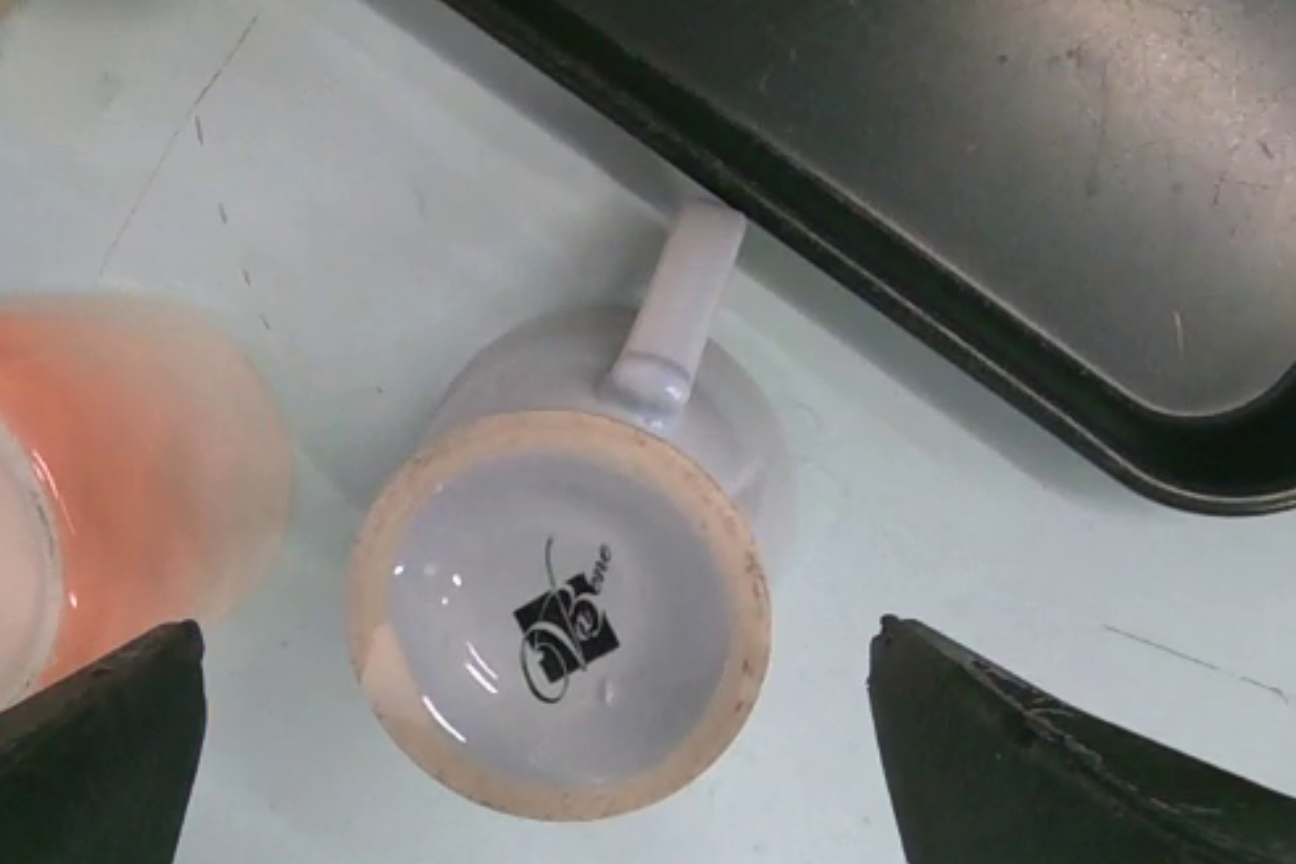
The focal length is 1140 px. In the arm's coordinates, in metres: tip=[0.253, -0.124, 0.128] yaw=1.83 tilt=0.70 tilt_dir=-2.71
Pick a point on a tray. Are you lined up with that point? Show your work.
Tray: at (1194, 127)
Spot straight below the gripper: (566, 585)
Error right in the image ~ 0.120 m
Error up in the image ~ 0.078 m
Image right, in the arm's axes = (cos(yaw), sin(yaw)) = (cos(1.83), sin(1.83)) = (-0.256, 0.967)
Image up, in the arm's axes = (-sin(yaw), cos(yaw)) = (-0.967, -0.256)
Move = error right * image right + error up * image up = 0.120 * (-0.256, 0.967) + 0.078 * (-0.967, -0.256) = (-0.106, 0.096) m
Target = tip + move = (0.253, -0.124) + (-0.106, 0.096) = (0.147, -0.028) m
Distance to move = sqrt((-0.106)**2 + 0.096**2) = 0.143 m
Lined up (within 0.02 m)? 0.143 >= 0.02, so no
